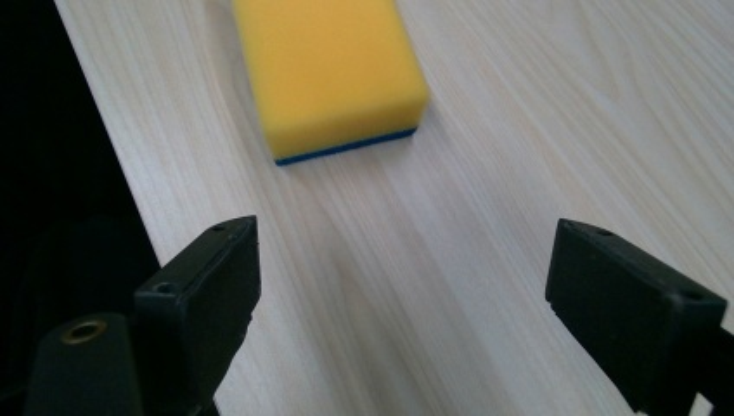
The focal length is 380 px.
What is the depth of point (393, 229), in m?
0.172
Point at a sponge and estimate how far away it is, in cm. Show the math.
Location: (324, 70)
Edges: (252, 84), (410, 47)
Apparent span = √((410 − 252)² + (84 − 47)²) = 162 px
Real span ≈ 6.7 cm
Depth = focal length × real span ÷ apparent span = 380 × 6.7 ÷ 162 = 15.7 cm
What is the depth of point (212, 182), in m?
0.171
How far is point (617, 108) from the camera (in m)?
0.198
